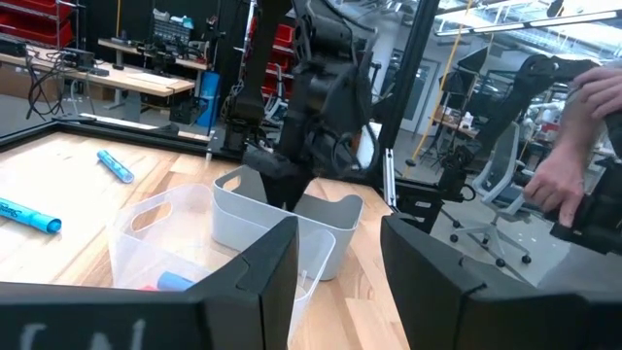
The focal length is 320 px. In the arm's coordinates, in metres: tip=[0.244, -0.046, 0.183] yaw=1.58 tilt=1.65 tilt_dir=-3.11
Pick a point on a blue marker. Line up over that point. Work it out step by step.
Blue marker: at (17, 213)
Spot straight below the gripper: below the image
Error right in the image: about -0.322 m
Error up in the image: about 0.237 m
Image right, in the arm's axes = (cos(yaw), sin(yaw)) = (cos(1.58), sin(1.58)) = (-0.009, 1.000)
Image up, in the arm's axes = (-sin(yaw), cos(yaw)) = (-1.000, -0.009)
Move = error right * image right + error up * image up = -0.322 * (-0.009, 1.000) + 0.237 * (-1.000, -0.009) = (-0.234, -0.324) m
Goal = tip + move = (0.244, -0.046) + (-0.234, -0.324) = (0.010, -0.370) m
Distance to move = sqrt((-0.234)^2 + (-0.324)^2) = 0.400 m
Lined up to begin with (within 0.02 m)? 0.400 >= 0.02, so no
